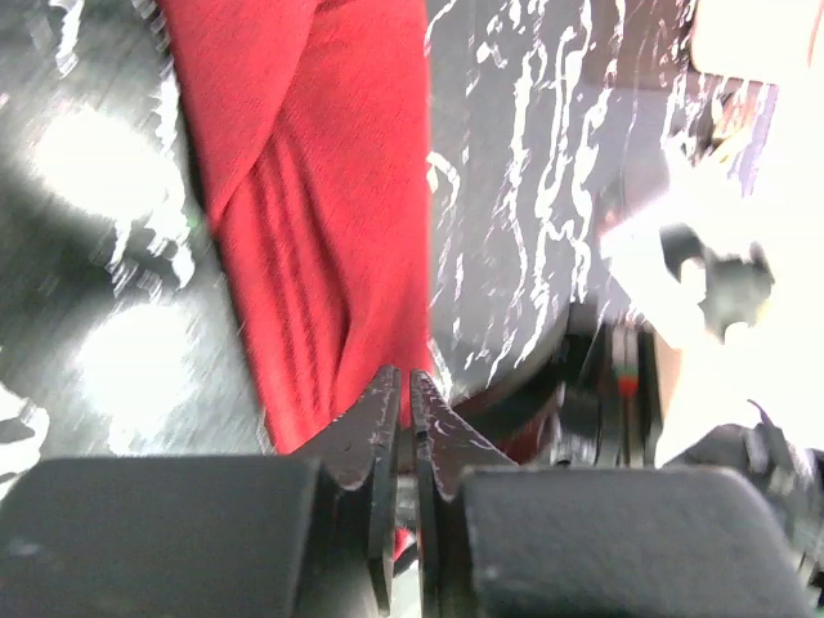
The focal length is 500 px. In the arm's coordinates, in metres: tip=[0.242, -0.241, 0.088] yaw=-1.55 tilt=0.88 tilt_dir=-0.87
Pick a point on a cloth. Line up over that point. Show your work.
Cloth: at (304, 90)
Spot straight below the gripper: (294, 319)
Gap right in the picture ≈ 0.011 m
Gap up in the picture ≈ 0.081 m
Picture right, in the arm's axes = (cos(yaw), sin(yaw)) = (cos(-1.55), sin(-1.55)) = (0.021, -1.000)
Picture up, in the arm's axes = (-sin(yaw), cos(yaw)) = (1.000, 0.021)
Move = gap right × picture right + gap up × picture up = 0.011 × (0.021, -1.000) + 0.081 × (1.000, 0.021) = (0.081, -0.009) m
Goal = tip + move = (0.242, -0.241) + (0.081, -0.009) = (0.323, -0.250) m
Distance to move = √(0.081² + (-0.009)²) = 0.081 m
Lined up before the move (within 0.02 m)? 0.081 ≥ 0.02, so no
